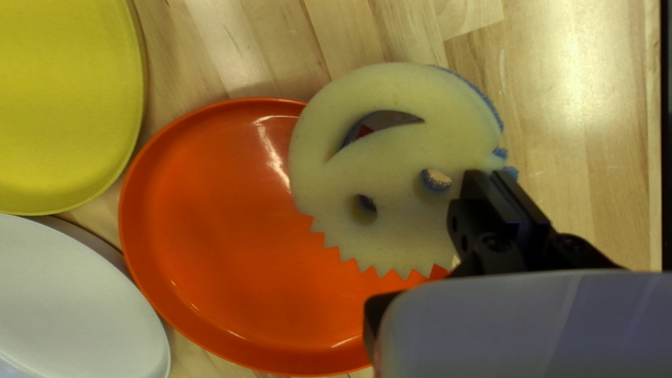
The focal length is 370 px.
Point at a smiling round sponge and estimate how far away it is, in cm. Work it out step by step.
Position in the image: (376, 187)
Edge pixels: (341, 256), (440, 68)
Span in the image = √((440 - 341)² + (256 - 68)²) = 212 px
Physical span ≈ 9.8 cm
Depth = focal length · physical span / span in the image = 370 · 9.8 / 212 = 17.1 cm
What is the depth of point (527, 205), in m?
0.122
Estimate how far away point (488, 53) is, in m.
0.222
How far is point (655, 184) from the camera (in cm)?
24.6
